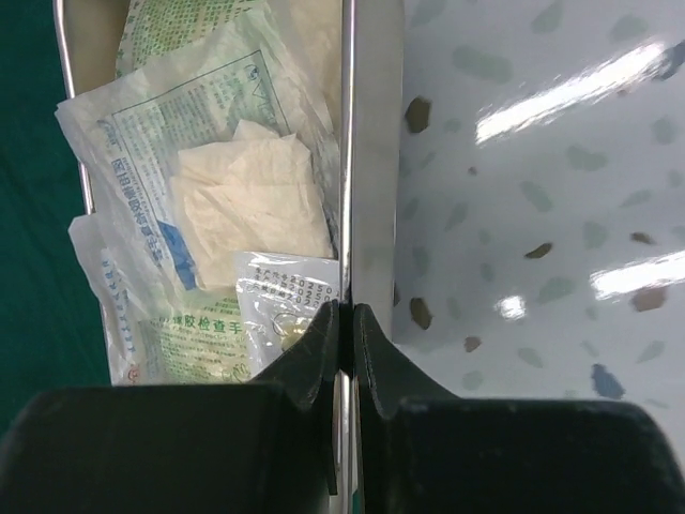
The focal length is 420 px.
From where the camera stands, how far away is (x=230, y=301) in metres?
0.172

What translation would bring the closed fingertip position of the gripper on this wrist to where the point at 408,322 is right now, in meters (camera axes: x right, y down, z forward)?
(0.036, 0.018, 0.106)

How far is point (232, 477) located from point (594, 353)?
233mm

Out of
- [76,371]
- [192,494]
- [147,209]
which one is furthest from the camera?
[76,371]

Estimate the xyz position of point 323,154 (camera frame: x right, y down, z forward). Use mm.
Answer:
(-10, -39, 152)

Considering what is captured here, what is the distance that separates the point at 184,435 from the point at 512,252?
21.4 cm

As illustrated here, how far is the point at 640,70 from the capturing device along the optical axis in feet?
0.593

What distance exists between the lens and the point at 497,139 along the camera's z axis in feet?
0.692

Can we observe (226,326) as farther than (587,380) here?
No

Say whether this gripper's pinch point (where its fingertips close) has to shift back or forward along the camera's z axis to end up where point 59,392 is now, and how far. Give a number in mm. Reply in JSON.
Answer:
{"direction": "back", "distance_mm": 115}

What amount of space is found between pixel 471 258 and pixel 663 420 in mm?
126

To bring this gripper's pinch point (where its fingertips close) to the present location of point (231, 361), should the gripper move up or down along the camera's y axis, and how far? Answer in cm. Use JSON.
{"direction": "down", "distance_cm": 2.3}

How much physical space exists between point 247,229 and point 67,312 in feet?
1.097

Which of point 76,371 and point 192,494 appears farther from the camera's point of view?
point 76,371

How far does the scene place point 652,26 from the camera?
0.577ft

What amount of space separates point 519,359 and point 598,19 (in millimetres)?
169

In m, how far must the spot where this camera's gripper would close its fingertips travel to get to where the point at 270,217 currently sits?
0.045

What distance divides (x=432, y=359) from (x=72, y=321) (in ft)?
1.134

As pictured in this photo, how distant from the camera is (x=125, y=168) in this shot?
170 mm

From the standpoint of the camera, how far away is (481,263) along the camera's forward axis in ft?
0.752

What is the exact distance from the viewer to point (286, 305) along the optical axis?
15.9 cm

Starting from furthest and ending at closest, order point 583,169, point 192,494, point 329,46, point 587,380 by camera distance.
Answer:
point 587,380
point 583,169
point 329,46
point 192,494

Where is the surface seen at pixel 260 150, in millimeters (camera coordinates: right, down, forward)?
(-33, -41, 151)

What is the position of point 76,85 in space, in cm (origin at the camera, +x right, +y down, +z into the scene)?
(-12.1, -7.8, 18.3)

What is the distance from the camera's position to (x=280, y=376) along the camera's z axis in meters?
0.085

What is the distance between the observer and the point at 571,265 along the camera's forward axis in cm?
21.1
